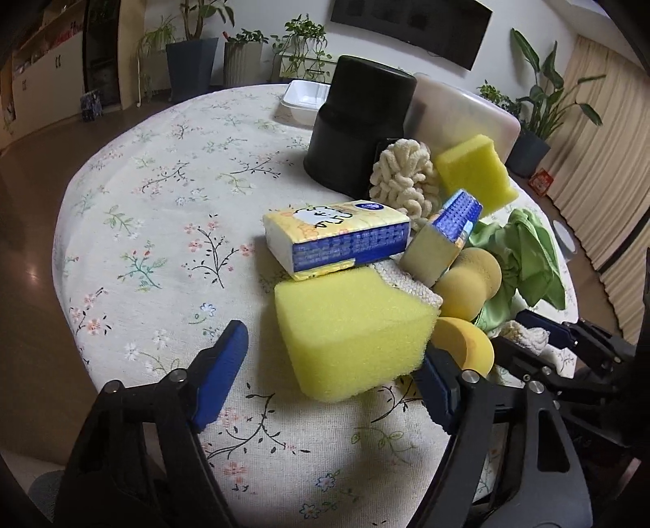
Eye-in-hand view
Give the pixel coordinates of a black plastic bin.
357,126
Locate a cream looped scrubber with one point.
406,177
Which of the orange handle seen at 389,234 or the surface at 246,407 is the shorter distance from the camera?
can't see any orange handle
